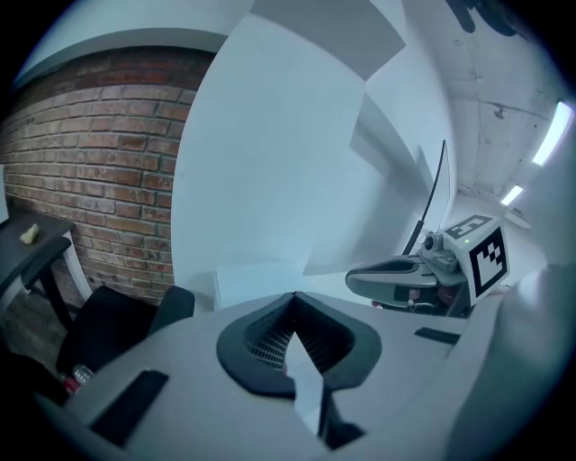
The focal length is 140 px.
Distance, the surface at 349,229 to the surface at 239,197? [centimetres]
About 71.8 centimetres, straight-line.
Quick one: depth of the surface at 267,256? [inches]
Looks like 15.7 inches.
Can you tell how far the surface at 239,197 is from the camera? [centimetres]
30.4 centimetres or so.
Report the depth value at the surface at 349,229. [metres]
It's roughly 0.819 metres from the lens.
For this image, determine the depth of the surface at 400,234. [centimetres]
Roughly 125.5 centimetres from the viewpoint.
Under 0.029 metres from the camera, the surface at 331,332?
no
